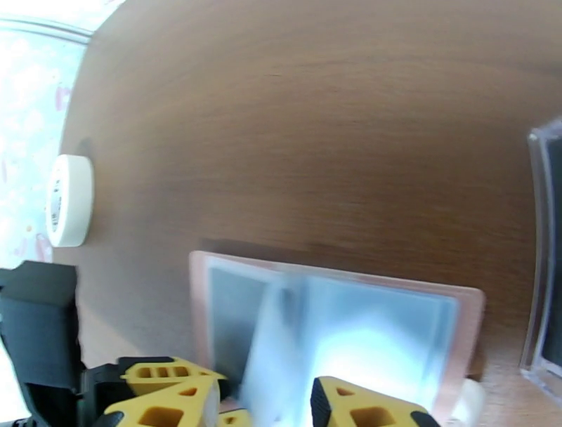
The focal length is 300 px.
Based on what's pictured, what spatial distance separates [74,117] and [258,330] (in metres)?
0.44

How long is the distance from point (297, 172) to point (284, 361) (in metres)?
0.10

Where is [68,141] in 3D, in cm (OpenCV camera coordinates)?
(-33.4, -14.5, 36.4)

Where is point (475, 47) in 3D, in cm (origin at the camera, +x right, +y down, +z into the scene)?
(9.5, -8.8, 9.2)

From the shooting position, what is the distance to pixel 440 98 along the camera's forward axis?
106 millimetres

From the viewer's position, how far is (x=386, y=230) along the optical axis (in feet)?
0.40

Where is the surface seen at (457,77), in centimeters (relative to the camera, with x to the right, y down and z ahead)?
(8.2, -7.0, 10.0)

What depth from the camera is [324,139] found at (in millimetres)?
138

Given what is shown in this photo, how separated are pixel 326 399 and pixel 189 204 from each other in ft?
0.50

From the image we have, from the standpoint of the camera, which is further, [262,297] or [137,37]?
[137,37]

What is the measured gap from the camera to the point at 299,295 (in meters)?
0.14

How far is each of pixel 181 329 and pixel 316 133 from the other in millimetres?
159

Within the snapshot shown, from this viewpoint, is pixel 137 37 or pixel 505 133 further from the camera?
pixel 137 37

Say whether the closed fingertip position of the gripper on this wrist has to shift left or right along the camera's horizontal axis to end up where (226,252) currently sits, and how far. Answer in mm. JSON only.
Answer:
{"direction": "left", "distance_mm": 32}

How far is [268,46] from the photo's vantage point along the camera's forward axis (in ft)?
0.51

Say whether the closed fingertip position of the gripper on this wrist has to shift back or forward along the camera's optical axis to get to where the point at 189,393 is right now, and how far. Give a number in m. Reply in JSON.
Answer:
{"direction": "back", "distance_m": 0.017}

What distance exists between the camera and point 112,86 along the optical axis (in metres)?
0.28

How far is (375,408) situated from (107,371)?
5.92 inches

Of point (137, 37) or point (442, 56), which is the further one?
point (137, 37)

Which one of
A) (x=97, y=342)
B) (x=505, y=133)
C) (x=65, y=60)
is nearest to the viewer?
(x=505, y=133)

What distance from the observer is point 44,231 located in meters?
0.44

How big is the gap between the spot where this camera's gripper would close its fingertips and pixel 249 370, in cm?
7.6

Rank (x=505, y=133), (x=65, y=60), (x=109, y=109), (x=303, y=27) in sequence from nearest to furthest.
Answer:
(x=505, y=133) < (x=303, y=27) < (x=109, y=109) < (x=65, y=60)

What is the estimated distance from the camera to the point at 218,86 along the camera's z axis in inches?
6.97

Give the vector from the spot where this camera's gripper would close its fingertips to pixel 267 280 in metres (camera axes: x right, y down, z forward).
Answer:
(-0.007, -0.024, 0.061)

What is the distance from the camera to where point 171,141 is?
0.666 feet

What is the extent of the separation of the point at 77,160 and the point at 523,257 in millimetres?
404
